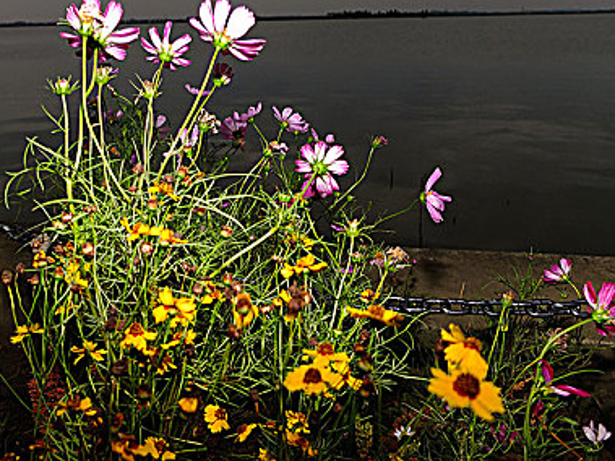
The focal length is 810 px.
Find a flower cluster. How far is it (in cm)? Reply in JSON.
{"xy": [466, 377], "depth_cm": 56.2}
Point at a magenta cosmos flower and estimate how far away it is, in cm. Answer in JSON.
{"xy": [99, 28], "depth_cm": 76.2}
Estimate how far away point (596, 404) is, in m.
0.944
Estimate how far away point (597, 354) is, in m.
1.013
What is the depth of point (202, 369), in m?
0.830
